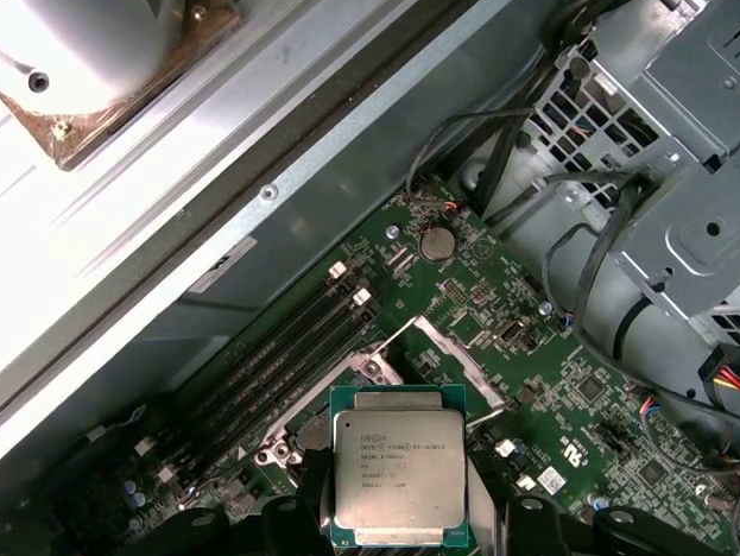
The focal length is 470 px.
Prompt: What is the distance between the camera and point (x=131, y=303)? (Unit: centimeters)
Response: 13.5

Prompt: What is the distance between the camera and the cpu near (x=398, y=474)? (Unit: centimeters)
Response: 14.6

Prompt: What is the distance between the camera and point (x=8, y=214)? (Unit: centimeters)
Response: 31.0

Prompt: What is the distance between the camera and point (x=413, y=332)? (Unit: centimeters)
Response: 27.9

